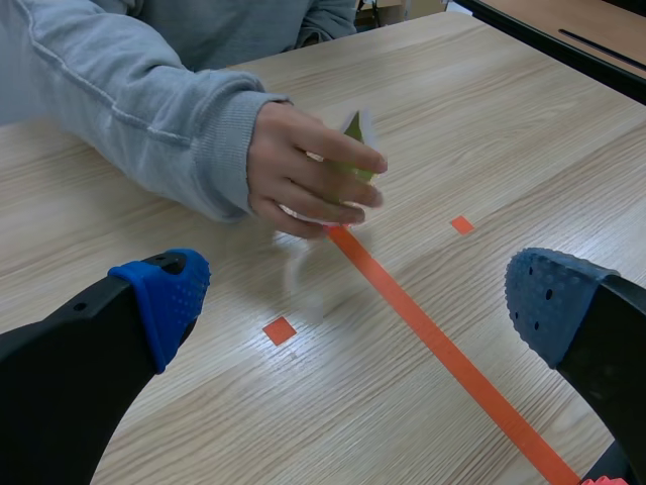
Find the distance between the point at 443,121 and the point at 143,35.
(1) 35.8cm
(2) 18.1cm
(1)
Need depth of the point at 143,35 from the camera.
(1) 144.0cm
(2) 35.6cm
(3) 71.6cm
(2)
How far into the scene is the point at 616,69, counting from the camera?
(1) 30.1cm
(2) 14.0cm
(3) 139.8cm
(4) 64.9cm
(4)
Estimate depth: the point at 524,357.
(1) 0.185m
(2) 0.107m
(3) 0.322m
(3)
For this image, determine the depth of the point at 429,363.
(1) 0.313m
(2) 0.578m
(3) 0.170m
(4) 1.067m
(1)
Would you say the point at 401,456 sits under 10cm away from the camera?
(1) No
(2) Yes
(1)
